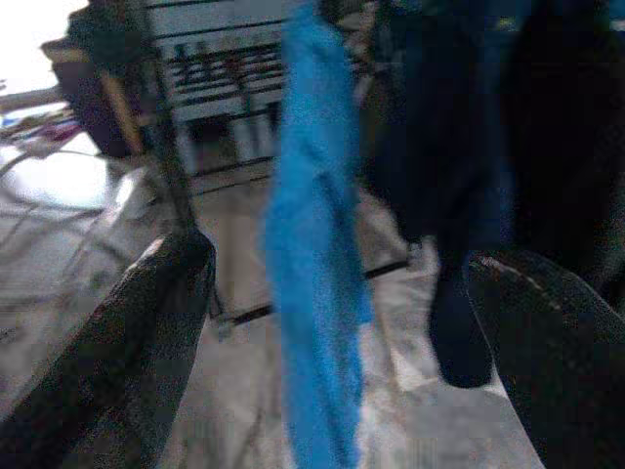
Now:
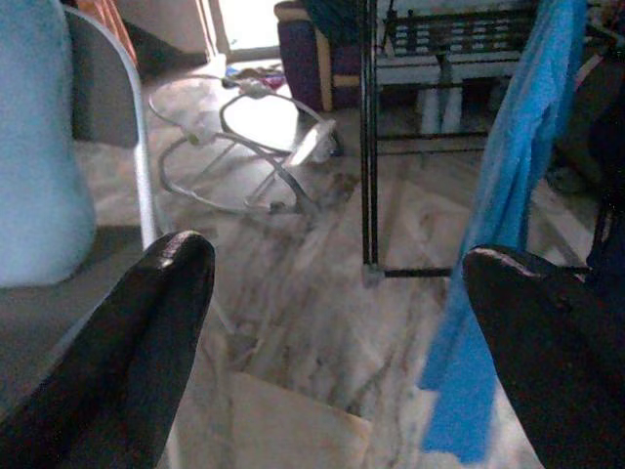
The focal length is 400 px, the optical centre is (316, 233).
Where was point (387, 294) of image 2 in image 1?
[241, 341]
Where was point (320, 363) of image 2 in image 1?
[188, 445]
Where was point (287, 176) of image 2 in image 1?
[100, 244]
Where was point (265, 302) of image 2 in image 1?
hidden
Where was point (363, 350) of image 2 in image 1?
[231, 412]
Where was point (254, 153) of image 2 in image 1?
[56, 220]
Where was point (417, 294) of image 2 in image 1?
[272, 330]
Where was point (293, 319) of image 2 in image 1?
hidden
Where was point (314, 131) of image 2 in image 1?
[123, 183]
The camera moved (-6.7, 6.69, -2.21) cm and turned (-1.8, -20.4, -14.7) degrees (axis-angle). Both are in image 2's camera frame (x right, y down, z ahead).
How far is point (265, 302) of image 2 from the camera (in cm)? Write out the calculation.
Match in image 1: hidden, so can't triangulate
Estimated depth ≈ 99.8 cm
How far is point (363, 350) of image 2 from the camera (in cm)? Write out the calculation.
Match in image 1: (231, 412)
Lens distortion: small
With the camera's turn undone = (231, 412) rotated by (1.8, 20.4, 14.7) degrees = (334, 384)
Disparity in y = 384 - 350 = 34 px
Pixels from centre = 384 - 233 = 151 px
Depth = (focal length * move down - pixels from centre * move ahead) / disparity = (400 * 6.69 - 151 * (-2.21)) / 34 = (2676 - (-333.71)) / 34 = 3009.71 / 34 = 88.5 cm
